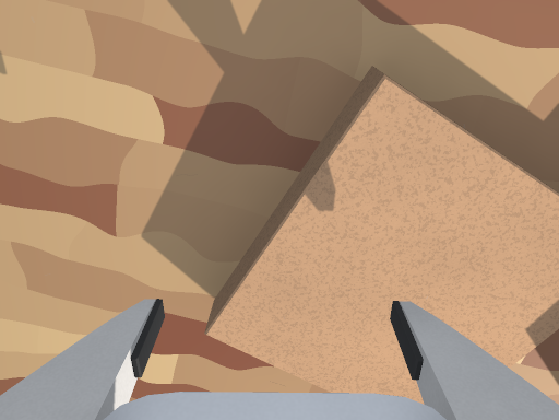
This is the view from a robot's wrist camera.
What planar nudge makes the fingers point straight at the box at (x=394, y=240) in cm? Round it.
4cm to the right and 2cm up.
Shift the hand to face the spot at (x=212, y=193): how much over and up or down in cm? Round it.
Slide 3cm to the left and 2cm up.
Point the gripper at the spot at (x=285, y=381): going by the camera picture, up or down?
Head down to aim at the spot at (x=285, y=381).
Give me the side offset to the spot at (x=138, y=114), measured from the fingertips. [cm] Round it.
It's 6cm to the left.
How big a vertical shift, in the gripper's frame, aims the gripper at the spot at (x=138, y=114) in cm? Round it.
6cm up.
